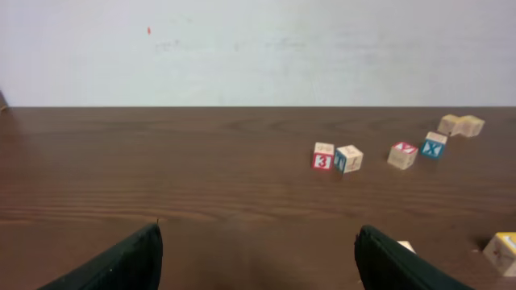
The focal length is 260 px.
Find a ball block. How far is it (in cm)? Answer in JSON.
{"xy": [501, 249], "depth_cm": 26.4}
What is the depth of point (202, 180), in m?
0.390
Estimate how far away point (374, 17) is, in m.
0.524
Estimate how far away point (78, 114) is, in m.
0.583
